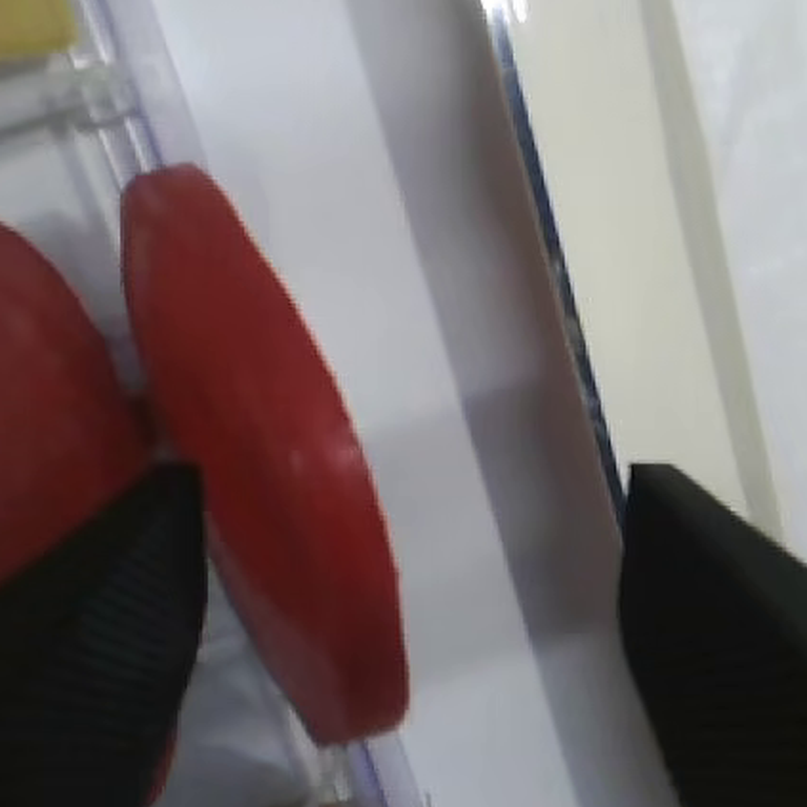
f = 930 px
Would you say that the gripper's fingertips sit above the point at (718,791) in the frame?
yes
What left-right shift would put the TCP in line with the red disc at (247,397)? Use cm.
2.0 cm to the left
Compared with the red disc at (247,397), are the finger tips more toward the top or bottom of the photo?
bottom
